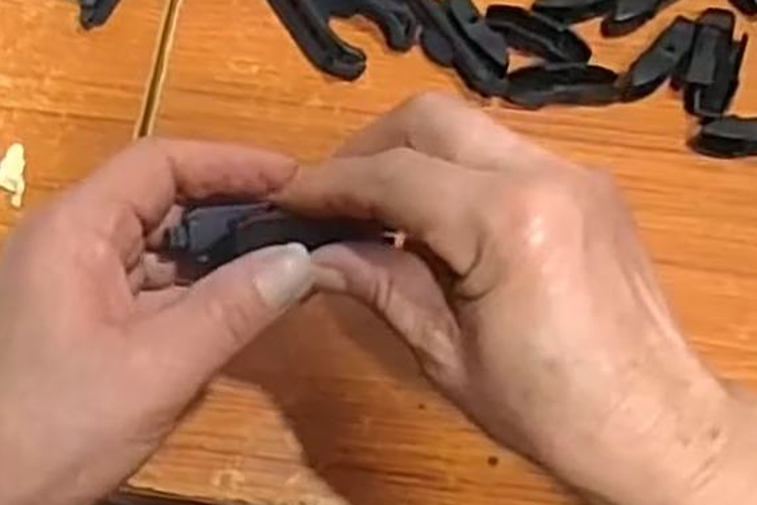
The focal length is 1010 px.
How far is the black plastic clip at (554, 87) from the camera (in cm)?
46.7
